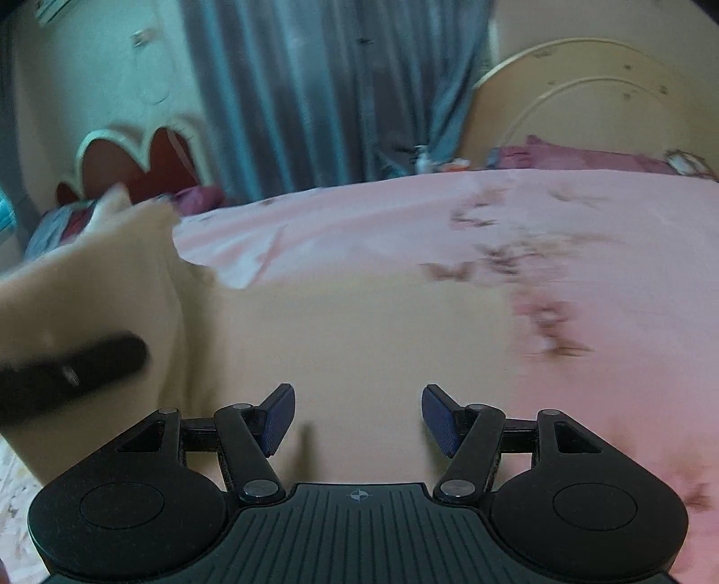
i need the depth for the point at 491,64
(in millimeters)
1061 millimeters
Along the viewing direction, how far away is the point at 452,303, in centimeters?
26.3 centimeters
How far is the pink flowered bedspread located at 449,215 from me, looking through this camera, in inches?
14.7 inches
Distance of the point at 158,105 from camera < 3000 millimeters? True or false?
true
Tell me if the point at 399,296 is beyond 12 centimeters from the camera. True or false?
true
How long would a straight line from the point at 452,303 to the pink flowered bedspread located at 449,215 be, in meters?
0.155 meters
